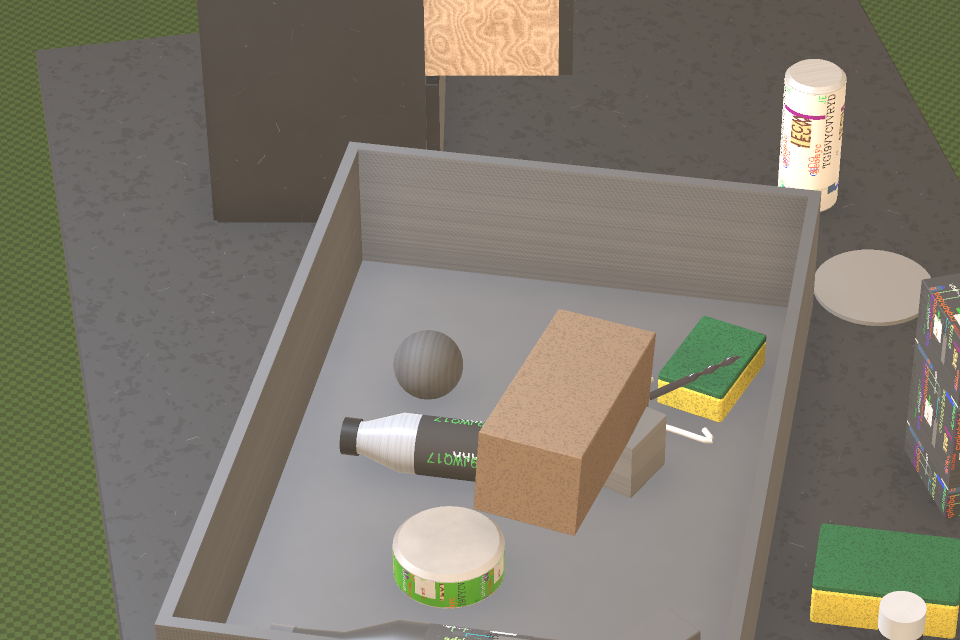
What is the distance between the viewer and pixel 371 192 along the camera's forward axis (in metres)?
2.567

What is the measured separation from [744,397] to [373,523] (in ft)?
1.100

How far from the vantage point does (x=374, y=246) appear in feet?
8.536

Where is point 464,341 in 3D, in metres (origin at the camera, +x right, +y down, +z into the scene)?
(-0.013, 0.018, 2.523)

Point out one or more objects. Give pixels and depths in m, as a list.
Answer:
- ball [428, 364]: 2.425 m
- can [449, 557]: 2.260 m

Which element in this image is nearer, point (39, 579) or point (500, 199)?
point (500, 199)

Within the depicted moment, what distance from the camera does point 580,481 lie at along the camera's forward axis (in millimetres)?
2211

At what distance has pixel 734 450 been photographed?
2.409 m

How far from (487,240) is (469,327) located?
0.084 m

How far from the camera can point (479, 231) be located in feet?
8.432

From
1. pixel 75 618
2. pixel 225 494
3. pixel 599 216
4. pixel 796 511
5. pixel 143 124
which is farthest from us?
pixel 75 618

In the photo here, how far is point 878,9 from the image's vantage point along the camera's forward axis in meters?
4.657

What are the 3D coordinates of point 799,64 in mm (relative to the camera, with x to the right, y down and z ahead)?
(277, -222, 2614)

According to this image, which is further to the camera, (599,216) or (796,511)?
(599,216)

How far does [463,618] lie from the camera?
2.258 metres

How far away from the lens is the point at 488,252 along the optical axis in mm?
2582

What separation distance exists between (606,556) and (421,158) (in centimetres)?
41.5

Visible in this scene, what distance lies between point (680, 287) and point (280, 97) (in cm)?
37.9
